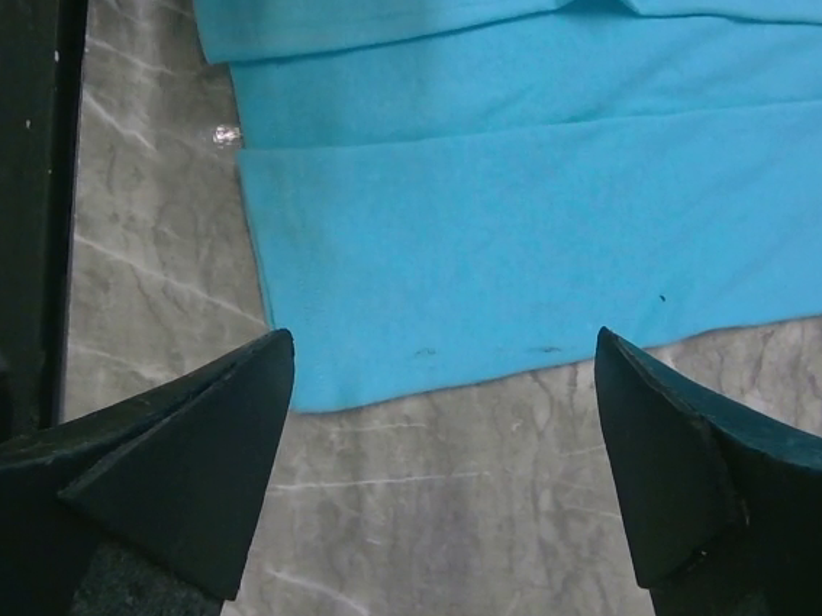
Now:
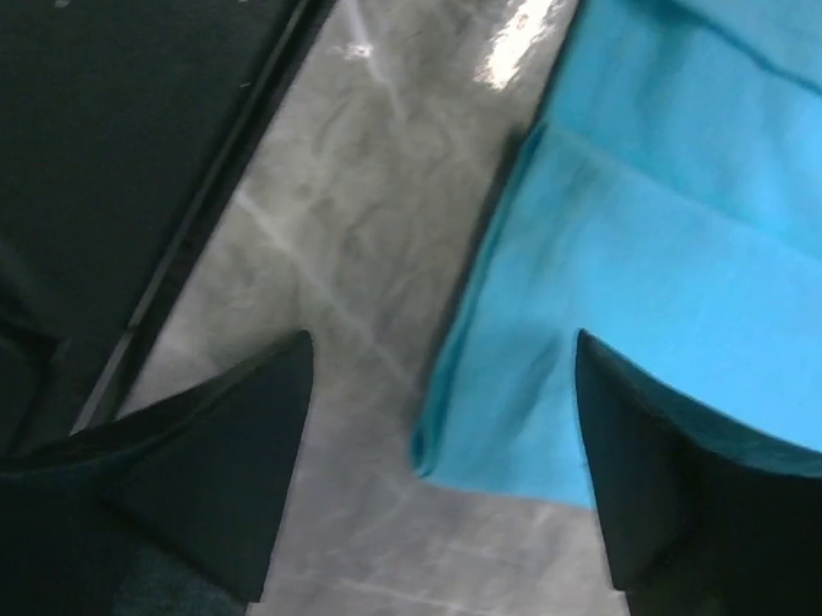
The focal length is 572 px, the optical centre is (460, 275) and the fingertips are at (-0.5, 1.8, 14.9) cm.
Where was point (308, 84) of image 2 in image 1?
[86, 155]
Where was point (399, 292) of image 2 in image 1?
[206, 254]
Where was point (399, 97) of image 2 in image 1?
[144, 137]
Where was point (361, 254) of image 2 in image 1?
[169, 241]
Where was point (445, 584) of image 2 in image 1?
[360, 464]
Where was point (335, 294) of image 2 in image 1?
[165, 274]
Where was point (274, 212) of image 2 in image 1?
[102, 238]
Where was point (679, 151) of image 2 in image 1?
[347, 121]
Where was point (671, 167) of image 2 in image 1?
[349, 132]
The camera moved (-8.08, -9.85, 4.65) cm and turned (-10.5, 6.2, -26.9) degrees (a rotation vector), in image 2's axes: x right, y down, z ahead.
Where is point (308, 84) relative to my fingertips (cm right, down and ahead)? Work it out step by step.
Same point in image 1: (86, 155)
Lens distortion: small
With the camera's turn undone = (86, 155) rotated by (10.5, -6.2, 26.9) degrees = (94, -176)
Disparity in y = -176 - 84 = -260 px
Pixels from centre = -176 - 275 = -451 px
Depth = (focal length * move down - pixels from centre * move ahead) / disparity = (572 * (-9.85) - (-451) * 4.65) / (-260) = (-5634.2 - (-2097.15)) / (-260) = -3537.05 / (-260) = 13.6 cm
Right of the camera = (x - centre x) * depth / focal length = (308 - 460) * 13.6 / 572 = -3.6 cm
Down from the camera = (y - centre y) * depth / focal length = (84 - 275) * 13.6 / 572 = -4.5 cm
From the fingertips = (right, down, depth) - fingertips = (-3.6, -4.5, 13.6) - (-0.5, 1.8, 14.9) = (-3.1, -6.3, -1.3) cm
Between the fingers? no
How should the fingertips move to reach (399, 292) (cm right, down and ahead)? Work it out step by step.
Same point in image 1: (206, 254)
Lens distortion: small
With the camera's turn undone = (206, 254) rotated by (10.5, -6.2, 26.9) degrees = (184, 6)
Disparity in y = 6 - 292 = -286 px
Pixels from centre = 6 - 275 = -269 px
Depth = (focal length * move down - pixels from centre * move ahead) / disparity = (572 * (-9.85) - (-269) * 4.65) / (-286) = (-5634.2 - (-1250.85)) / (-286) = -4383.35 / (-286) = 15.3 cm
Right of the camera = (x - centre x) * depth / focal length = (399 - 460) * 15.3 / 572 = -1.6 cm
Down from the camera = (y - centre y) * depth / focal length = (292 - 275) * 15.3 / 572 = 0.5 cm
From the fingertips = (right, down, depth) - fingertips = (-1.6, 0.5, 15.3) - (-0.5, 1.8, 14.9) = (-1.1, -1.3, 0.4) cm
Between the fingers? maybe
